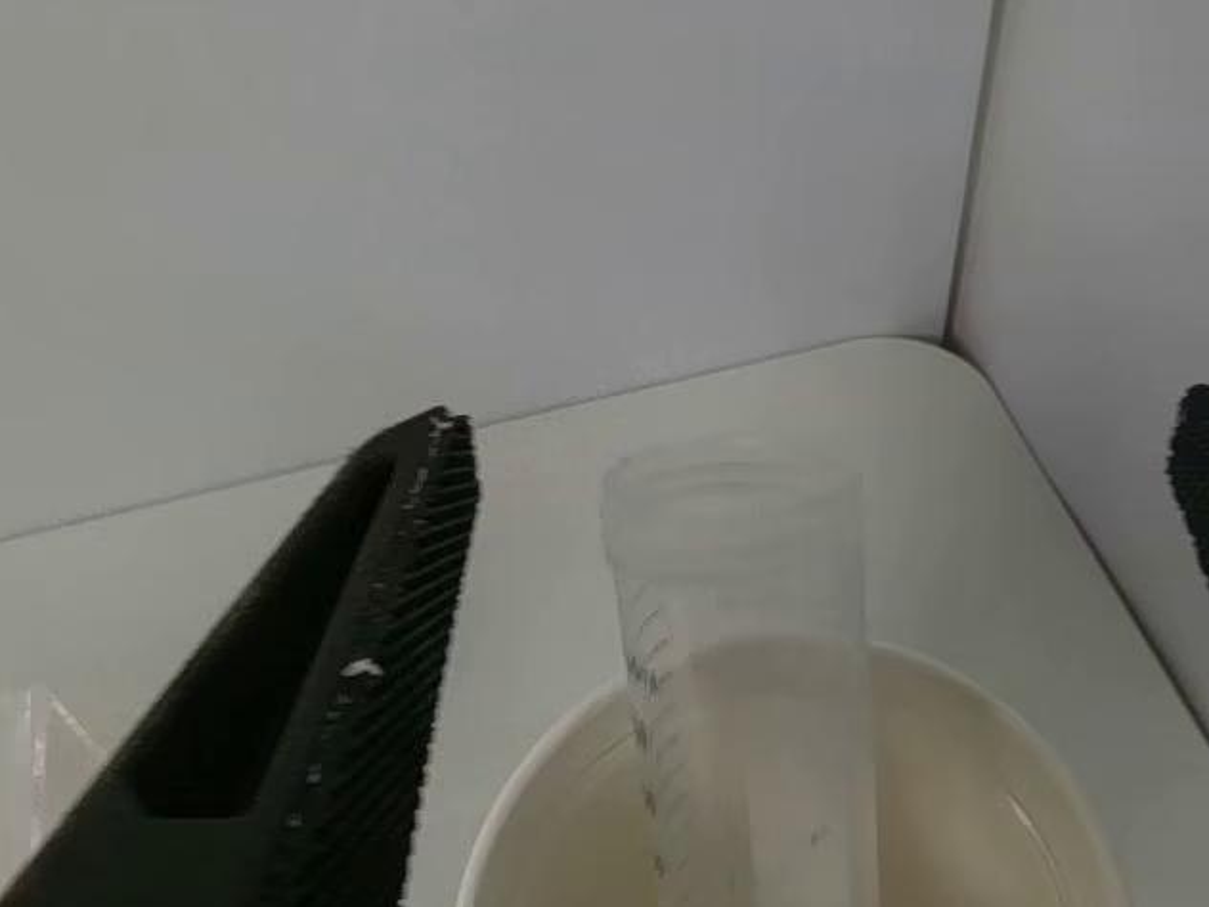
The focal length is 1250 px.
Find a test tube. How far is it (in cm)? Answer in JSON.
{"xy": [758, 737], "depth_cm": 16.3}
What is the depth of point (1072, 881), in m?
0.15
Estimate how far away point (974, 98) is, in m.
0.28
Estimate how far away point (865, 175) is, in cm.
29.1
